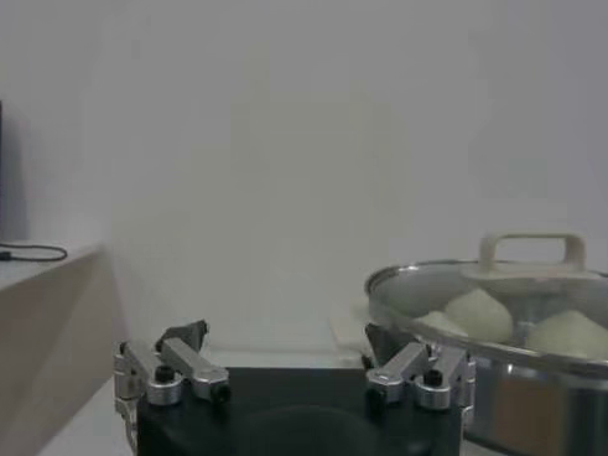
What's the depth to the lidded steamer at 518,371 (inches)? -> 11.3
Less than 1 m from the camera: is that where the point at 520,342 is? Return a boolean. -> true
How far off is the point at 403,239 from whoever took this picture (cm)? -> 72.3
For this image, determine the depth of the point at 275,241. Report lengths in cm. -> 72.9
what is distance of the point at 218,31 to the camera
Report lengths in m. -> 0.693
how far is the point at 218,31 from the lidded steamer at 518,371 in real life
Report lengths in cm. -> 66.4
